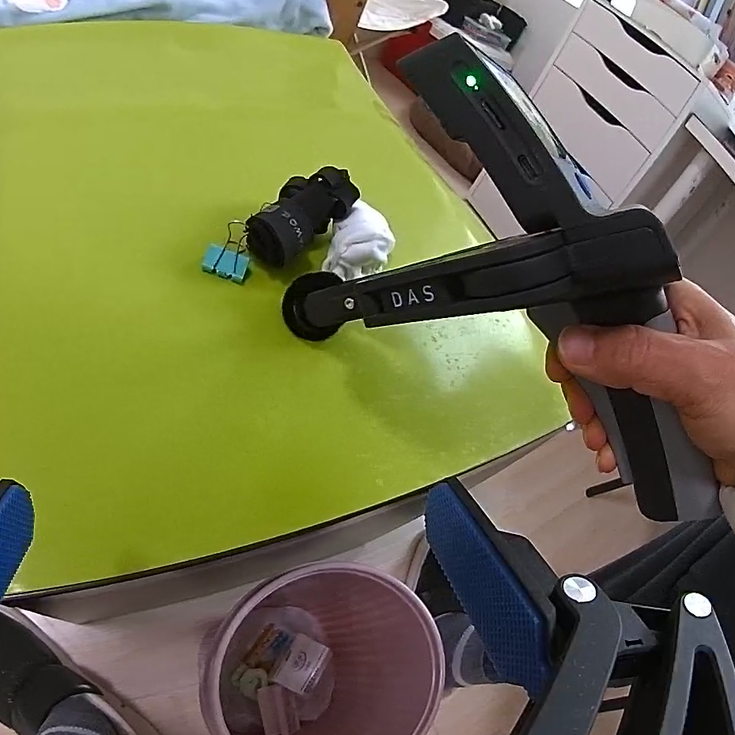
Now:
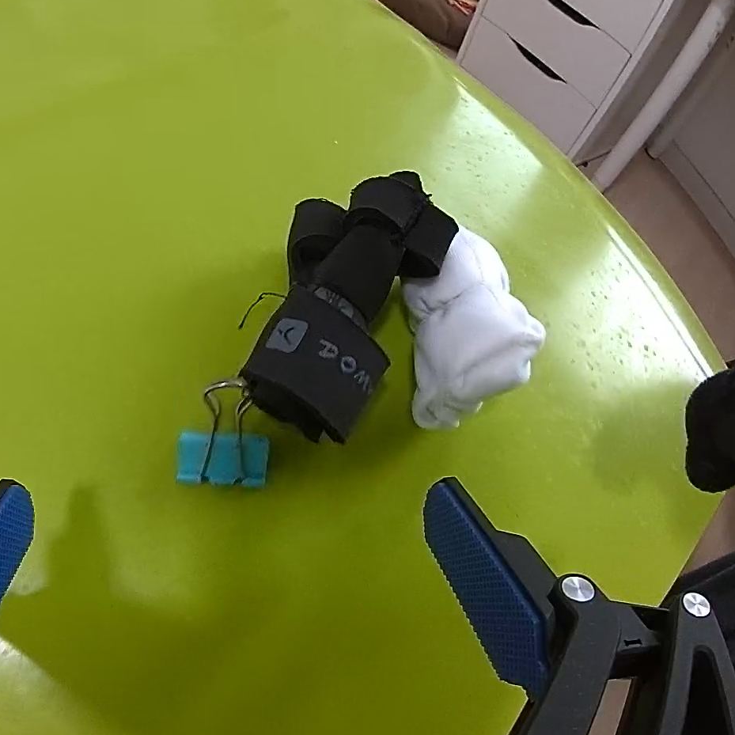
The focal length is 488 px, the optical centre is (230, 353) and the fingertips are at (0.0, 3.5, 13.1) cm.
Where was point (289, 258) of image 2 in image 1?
[280, 194]
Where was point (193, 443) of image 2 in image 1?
[214, 248]
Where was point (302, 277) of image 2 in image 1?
[284, 198]
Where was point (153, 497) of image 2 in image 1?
[186, 271]
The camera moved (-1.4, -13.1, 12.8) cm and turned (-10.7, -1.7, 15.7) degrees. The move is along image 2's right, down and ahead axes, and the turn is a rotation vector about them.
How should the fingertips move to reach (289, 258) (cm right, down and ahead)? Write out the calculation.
Same point in image 1: (280, 194)
Lens distortion: too large to triangulate
Estimated depth: about 13.9 cm
Right of the camera = (x - centre x) * depth / focal length = (289 - 230) * 13.9 / 488 = 1.7 cm
Down from the camera = (y - centre y) * depth / focal length = (258 - 353) * 13.9 / 488 = -2.7 cm
From the fingertips = (right, down, depth) - fingertips = (1.7, -2.7, 13.9) - (0.0, 3.5, 13.1) = (1.7, -6.2, 0.8) cm
Is that point where the fingertips would close? no
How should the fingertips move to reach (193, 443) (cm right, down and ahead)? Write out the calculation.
Same point in image 1: (214, 248)
Lens distortion: small
Corrected for the turn = (214, 248) rotated by (10.7, 1.7, -15.7) degrees = (185, 156)
Disparity in y = 156 - 443 = -287 px
Pixels from centre = 156 - 353 = -197 px
Depth = (focal length * move down - pixels from centre * move ahead) / disparity = (488 * (-13.1) - (-197) * 12.8) / (-287) = (-6392.8 - (-2521.6)) / (-287) = -3871.2 / (-287) = 13.5 cm
Right of the camera = (x - centre x) * depth / focal length = (193 - 230) * 13.5 / 488 = -1.0 cm
Down from the camera = (y - centre y) * depth / focal length = (443 - 353) * 13.5 / 488 = 2.5 cm
From the fingertips = (right, down, depth) - fingertips = (-1.0, 2.5, 13.5) - (0.0, 3.5, 13.1) = (-1.0, -1.0, 0.4) cm
Is that point where the fingertips would close? maybe
